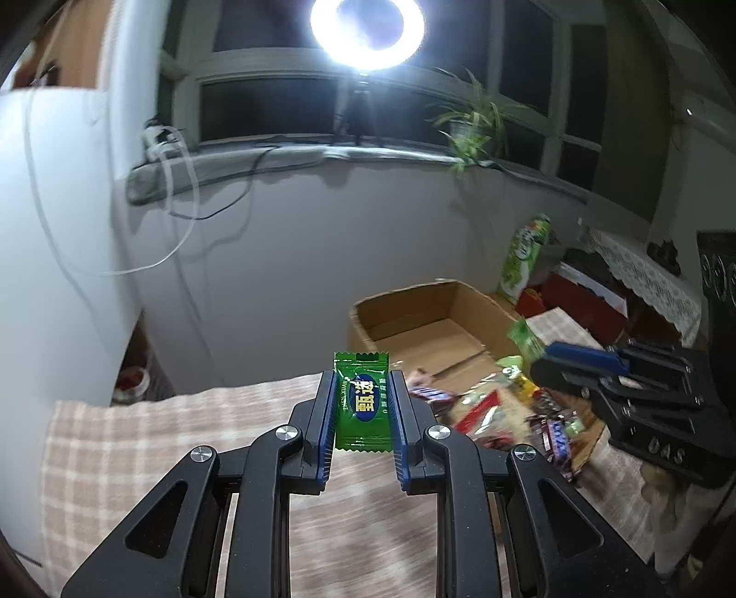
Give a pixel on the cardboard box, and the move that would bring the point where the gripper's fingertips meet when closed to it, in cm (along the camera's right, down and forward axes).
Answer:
(405, 313), offset (5.1, -2.6, 21.0)

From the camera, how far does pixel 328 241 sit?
62.3cm

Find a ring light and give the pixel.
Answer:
[368, 27]

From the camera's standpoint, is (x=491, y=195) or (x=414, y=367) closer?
(x=414, y=367)

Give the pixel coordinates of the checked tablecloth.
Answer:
[137,451]

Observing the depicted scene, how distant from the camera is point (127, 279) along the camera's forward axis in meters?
0.458

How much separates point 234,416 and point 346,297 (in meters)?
0.513

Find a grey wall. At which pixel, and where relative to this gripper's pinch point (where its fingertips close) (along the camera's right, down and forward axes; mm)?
(299, 257), offset (-143, -144, 489)

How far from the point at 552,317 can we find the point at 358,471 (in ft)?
1.330

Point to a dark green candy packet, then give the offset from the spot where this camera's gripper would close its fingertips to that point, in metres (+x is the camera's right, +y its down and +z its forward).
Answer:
(361, 400), offset (-0.001, 0.004, -0.018)

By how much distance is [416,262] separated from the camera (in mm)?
744

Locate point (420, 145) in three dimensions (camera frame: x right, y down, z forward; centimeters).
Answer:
(29.3, -83.1, 128.2)

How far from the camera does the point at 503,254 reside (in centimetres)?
86.2

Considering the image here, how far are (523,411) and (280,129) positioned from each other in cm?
133.3

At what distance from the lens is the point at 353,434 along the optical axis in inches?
4.18

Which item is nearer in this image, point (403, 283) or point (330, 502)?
point (330, 502)

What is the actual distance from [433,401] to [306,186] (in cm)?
49.2

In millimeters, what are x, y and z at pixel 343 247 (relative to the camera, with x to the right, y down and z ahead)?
(-47, -135, 643)

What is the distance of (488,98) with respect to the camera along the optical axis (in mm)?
1204

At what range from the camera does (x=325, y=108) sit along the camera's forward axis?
1.068 m

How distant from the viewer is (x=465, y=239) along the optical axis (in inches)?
30.20

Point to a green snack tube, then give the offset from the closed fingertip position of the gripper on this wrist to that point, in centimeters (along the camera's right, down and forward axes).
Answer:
(525, 257), offset (52.5, -19.3, 67.5)

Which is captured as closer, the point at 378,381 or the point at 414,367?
the point at 378,381
